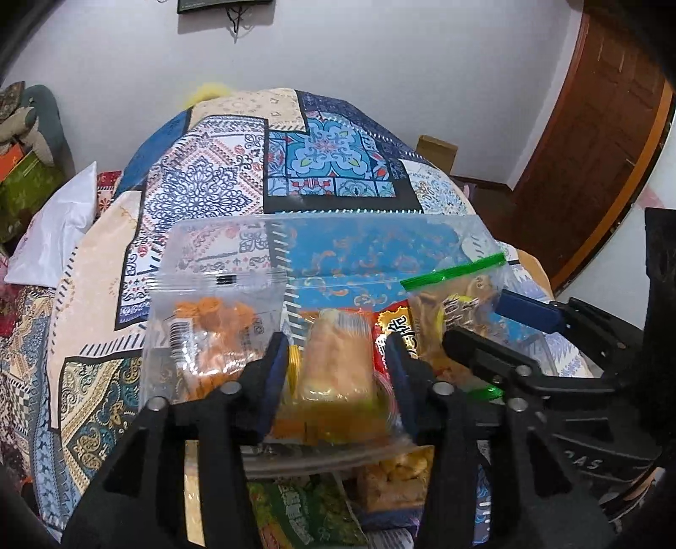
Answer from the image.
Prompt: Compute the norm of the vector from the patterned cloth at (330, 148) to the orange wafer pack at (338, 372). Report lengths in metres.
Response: 0.351 metres

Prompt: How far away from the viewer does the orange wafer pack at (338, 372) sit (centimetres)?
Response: 12.3 centimetres

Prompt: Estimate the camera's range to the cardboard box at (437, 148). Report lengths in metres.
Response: 1.063 metres

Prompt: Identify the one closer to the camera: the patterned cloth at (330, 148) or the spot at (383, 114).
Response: the patterned cloth at (330, 148)

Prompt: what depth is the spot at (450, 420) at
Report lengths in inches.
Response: 2.4 inches

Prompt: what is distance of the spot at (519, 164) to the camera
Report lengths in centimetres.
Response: 156.5 centimetres

